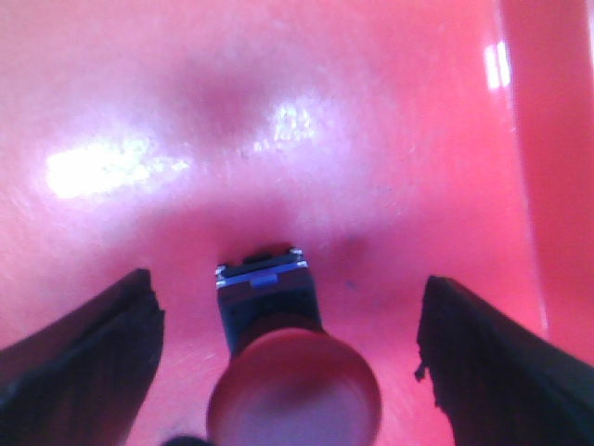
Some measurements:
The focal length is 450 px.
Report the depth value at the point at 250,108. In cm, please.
15.5 cm

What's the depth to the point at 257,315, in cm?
12.8 cm

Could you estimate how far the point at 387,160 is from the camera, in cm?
16.5 cm

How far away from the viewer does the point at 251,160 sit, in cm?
15.8 cm

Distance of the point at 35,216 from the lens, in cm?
15.0 cm

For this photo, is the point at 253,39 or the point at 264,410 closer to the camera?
the point at 264,410

